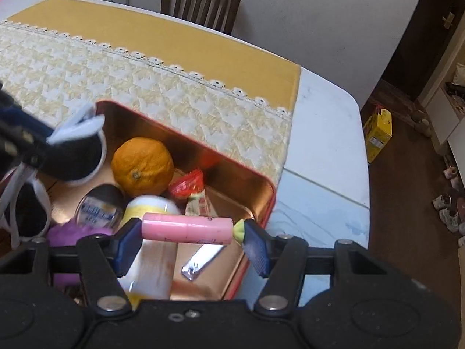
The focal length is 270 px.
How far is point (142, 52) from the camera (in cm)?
42.8
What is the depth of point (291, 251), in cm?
8.5
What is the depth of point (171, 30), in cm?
49.6
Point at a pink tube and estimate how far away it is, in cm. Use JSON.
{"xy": [180, 228], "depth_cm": 14.1}
